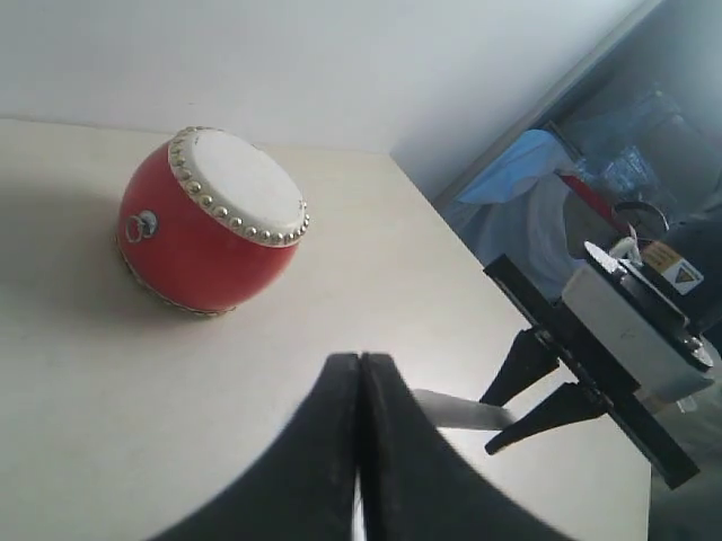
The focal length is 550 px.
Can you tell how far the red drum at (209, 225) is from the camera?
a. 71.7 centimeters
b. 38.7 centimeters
b

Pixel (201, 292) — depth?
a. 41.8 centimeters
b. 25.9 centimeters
a

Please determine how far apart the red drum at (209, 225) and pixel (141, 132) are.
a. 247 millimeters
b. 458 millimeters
a

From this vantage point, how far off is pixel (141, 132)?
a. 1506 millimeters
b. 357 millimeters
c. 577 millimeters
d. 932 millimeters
c

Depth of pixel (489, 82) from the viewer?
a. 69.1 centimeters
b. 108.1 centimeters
b

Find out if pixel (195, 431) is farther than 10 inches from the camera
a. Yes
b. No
a

